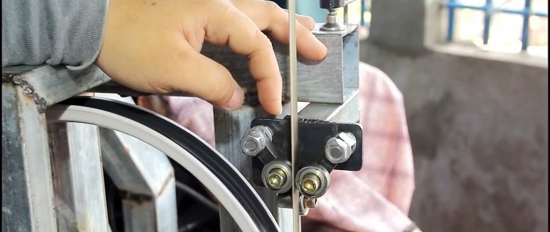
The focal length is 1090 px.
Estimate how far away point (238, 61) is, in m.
0.74
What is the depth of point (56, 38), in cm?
68.9
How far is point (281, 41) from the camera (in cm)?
74.1
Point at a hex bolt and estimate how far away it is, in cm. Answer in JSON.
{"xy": [340, 147], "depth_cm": 68.4}
